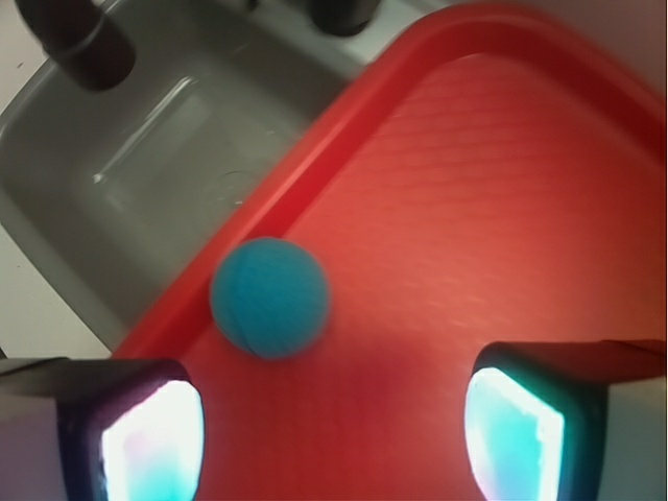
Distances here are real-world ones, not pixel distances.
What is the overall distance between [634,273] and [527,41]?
0.11 meters

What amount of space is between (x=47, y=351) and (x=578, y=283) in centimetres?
22.9

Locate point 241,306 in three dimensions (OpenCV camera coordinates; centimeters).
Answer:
(-2.3, 1.5, 10.4)

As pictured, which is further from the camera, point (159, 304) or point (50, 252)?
point (50, 252)

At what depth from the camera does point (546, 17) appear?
0.14m

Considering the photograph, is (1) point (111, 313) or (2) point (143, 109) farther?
(2) point (143, 109)

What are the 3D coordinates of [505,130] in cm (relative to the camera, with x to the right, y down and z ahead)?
(8.3, -5.5, 14.7)

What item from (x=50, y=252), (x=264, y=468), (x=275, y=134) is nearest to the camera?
(x=264, y=468)

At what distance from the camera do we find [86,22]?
0.08m

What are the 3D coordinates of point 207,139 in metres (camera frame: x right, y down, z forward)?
(-0.069, -0.072, 0.213)

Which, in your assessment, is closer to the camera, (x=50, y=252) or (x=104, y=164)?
(x=50, y=252)

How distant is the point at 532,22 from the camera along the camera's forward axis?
0.14m

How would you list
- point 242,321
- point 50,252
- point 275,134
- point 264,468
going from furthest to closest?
1. point 275,134
2. point 50,252
3. point 264,468
4. point 242,321

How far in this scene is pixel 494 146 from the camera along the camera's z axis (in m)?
0.15

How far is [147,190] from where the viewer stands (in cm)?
21.1

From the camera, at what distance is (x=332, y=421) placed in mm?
128

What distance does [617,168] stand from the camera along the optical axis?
140mm

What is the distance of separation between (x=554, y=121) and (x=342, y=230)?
10.8 centimetres

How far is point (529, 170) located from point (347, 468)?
0.14 m

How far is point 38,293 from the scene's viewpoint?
151 mm

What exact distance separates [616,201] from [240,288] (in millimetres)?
158

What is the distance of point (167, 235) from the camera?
0.20 meters

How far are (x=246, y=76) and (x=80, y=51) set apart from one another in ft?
0.45
